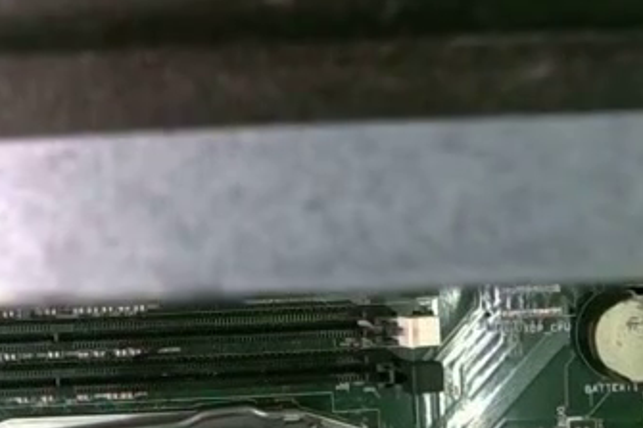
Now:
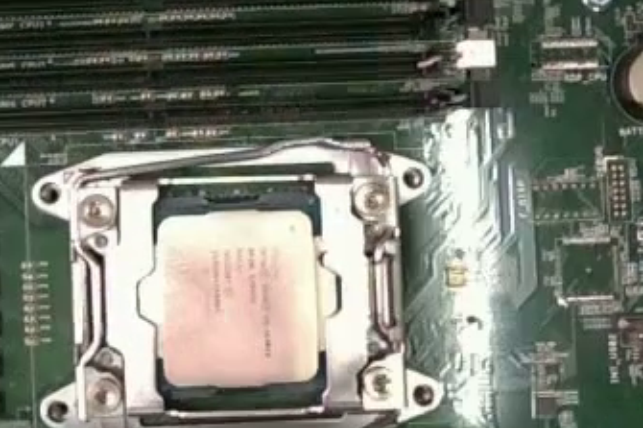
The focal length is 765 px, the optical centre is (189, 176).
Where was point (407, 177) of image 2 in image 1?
out of view
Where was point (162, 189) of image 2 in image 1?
out of view
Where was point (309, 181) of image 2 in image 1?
out of view
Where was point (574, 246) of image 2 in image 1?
out of view
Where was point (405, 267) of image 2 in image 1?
out of view
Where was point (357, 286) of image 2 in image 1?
out of view
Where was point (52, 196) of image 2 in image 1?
out of view
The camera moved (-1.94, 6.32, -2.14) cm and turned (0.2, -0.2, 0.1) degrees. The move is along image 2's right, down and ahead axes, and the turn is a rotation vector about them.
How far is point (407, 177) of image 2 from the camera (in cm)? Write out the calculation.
Match in image 1: out of view, so can't triangulate
Depth by eye: about 19.9 cm
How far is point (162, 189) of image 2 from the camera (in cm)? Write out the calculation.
Match in image 1: out of view, so can't triangulate
Depth by eye: about 19.6 cm
